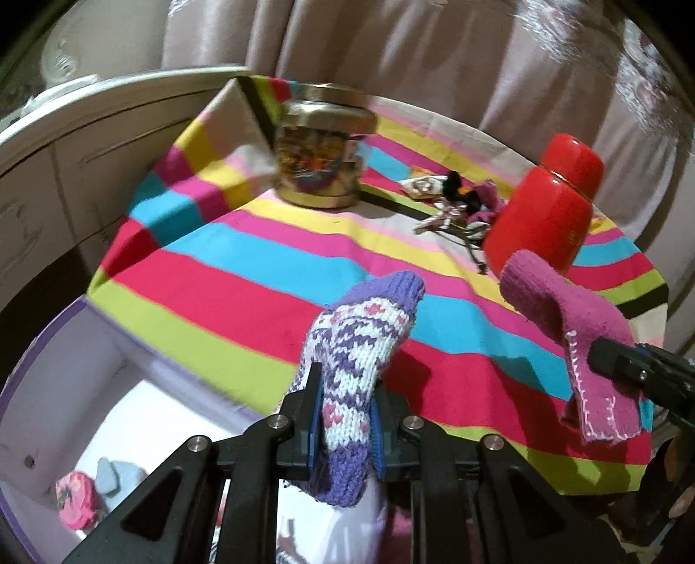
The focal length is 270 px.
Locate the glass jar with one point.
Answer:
(322, 152)

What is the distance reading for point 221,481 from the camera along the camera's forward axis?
61mm

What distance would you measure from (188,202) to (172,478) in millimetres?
295

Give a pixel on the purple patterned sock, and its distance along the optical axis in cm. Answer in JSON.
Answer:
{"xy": [355, 347], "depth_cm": 10.7}

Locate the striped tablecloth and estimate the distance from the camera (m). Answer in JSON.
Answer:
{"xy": [243, 278], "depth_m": 0.235}

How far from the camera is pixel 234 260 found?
24.9 centimetres

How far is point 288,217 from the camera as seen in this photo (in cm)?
32.2

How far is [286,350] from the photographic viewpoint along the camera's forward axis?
0.629 feet

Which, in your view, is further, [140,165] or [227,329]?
[140,165]

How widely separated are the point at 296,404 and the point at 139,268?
0.237 meters

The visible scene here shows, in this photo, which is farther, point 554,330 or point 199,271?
point 199,271

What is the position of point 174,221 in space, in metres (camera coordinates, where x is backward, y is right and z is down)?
(-0.248, -0.189, -0.084)

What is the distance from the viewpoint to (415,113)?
0.479 metres

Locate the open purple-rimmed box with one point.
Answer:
[64,342]

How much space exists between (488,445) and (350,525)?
113 millimetres

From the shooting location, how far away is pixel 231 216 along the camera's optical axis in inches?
11.91

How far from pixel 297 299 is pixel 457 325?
0.152 m

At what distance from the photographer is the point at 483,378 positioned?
0.205m

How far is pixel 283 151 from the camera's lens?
307 millimetres

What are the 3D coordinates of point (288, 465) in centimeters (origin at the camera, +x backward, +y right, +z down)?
(-6.5, -1.6, 4.8)

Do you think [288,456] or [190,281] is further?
[190,281]
